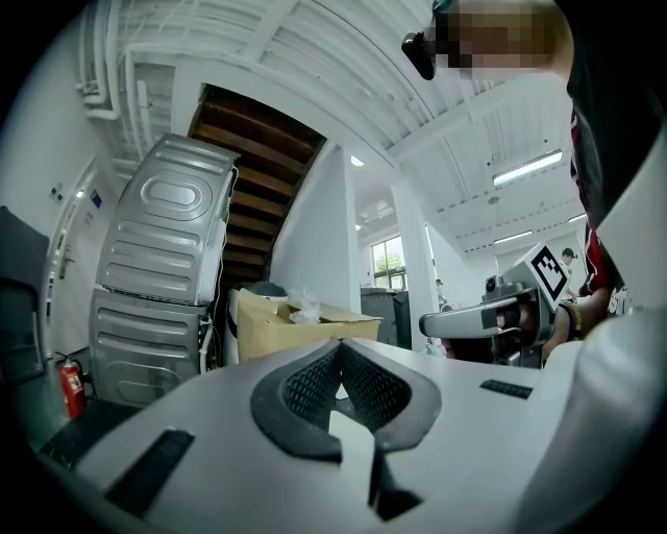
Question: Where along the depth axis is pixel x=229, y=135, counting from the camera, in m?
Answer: Around 1.030 metres.

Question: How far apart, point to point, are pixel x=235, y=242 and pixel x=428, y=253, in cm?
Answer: Around 223.4 centimetres.

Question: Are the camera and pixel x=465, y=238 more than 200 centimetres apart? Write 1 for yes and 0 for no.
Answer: 1

